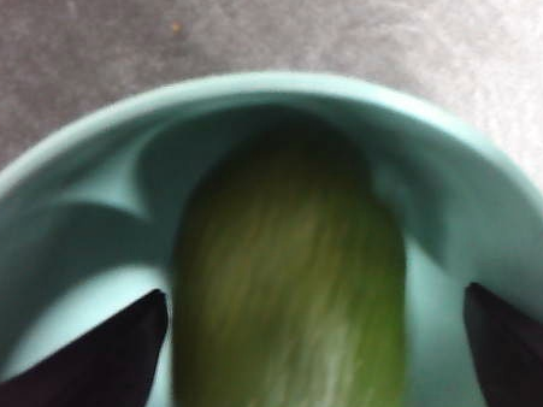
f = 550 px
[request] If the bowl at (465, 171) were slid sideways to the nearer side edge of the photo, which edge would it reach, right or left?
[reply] right
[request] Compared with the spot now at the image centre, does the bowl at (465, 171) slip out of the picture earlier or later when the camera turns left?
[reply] earlier
